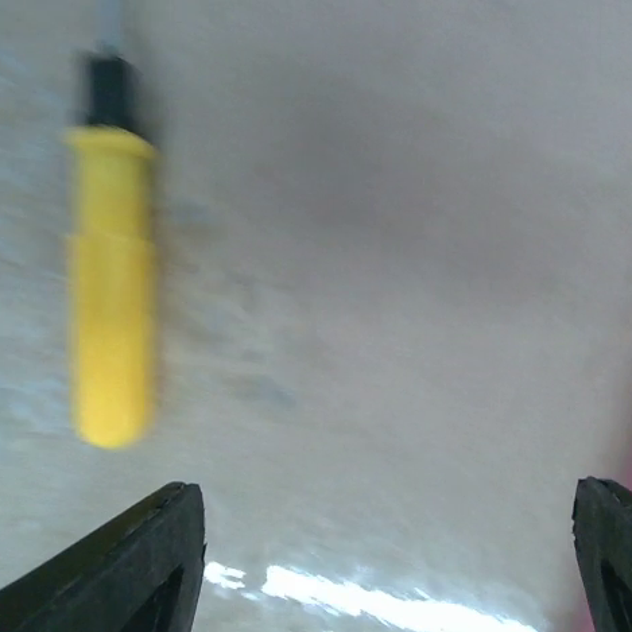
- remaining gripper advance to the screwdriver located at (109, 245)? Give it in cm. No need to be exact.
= 6
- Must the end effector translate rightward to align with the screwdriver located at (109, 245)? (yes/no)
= No.
